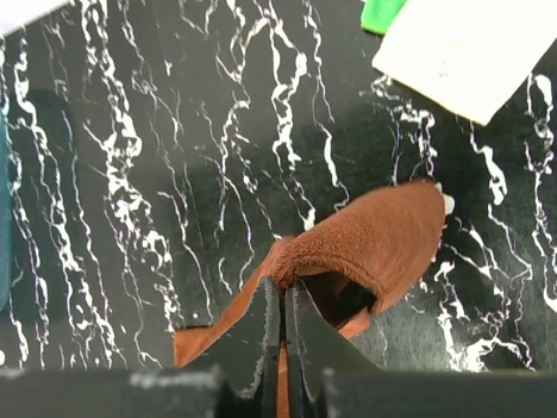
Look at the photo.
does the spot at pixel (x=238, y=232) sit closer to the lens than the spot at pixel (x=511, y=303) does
No.
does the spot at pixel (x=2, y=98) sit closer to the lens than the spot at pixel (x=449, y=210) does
No.
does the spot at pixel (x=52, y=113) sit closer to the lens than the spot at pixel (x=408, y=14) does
No.
